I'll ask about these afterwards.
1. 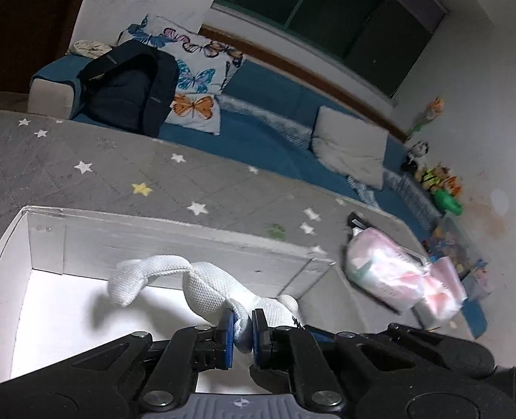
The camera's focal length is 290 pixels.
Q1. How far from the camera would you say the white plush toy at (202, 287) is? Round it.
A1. 16 cm

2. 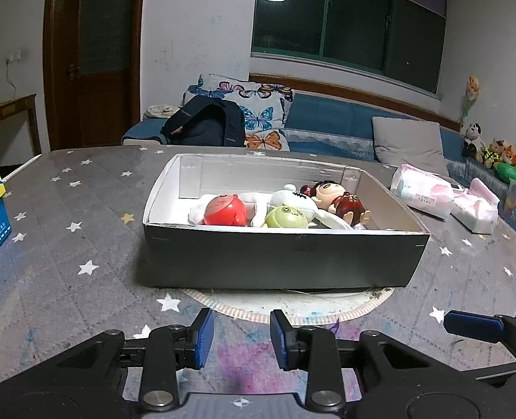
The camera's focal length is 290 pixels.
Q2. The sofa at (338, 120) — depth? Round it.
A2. 193 cm

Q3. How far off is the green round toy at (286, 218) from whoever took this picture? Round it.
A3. 29 cm

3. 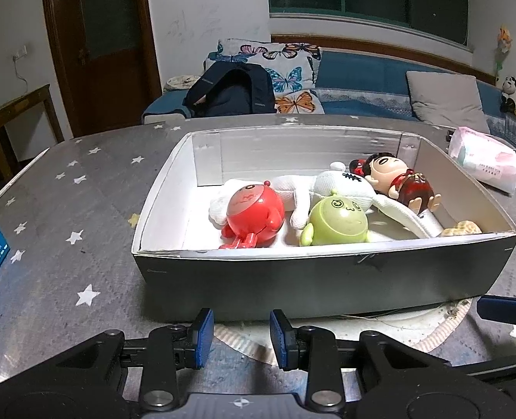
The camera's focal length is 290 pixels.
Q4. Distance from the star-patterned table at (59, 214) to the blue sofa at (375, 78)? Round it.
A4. 191 cm

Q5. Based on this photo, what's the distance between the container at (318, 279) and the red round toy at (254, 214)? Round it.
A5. 8 cm

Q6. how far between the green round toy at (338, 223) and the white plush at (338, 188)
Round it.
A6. 5 cm

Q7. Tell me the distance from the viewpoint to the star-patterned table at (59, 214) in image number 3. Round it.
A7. 32 cm

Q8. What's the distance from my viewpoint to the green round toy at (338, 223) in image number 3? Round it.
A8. 20 cm

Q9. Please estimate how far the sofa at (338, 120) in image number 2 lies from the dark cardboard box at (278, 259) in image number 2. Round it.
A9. 189 cm

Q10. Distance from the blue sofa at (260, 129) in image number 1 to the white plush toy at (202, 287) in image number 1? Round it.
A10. 164 cm

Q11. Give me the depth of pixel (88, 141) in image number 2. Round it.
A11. 216 cm

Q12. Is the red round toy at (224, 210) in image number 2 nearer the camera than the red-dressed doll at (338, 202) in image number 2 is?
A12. yes

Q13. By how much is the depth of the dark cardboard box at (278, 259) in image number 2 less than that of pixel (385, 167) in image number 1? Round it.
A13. 193 cm

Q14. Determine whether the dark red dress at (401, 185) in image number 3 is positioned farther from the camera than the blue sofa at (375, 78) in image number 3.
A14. no

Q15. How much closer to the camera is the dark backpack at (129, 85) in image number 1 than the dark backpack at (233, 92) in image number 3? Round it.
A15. 24 cm

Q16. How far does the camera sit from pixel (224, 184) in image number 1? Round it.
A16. 42 cm

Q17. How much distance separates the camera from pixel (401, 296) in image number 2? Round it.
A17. 28 cm

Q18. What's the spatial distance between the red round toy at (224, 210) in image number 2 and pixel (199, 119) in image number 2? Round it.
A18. 114 cm

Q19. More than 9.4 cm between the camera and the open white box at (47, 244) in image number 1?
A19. yes

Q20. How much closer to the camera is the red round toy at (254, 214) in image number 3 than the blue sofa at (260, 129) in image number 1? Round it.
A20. 149 cm

